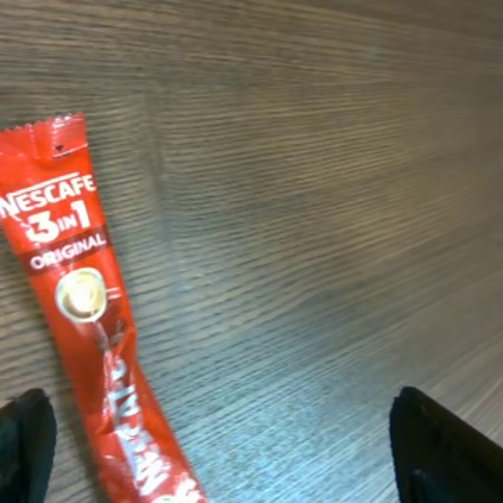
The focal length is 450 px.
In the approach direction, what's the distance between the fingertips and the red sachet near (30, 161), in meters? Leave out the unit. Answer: 0.06
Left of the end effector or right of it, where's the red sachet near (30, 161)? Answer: left
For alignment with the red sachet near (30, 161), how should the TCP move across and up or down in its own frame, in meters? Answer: left: 0.06 and up: 0.04
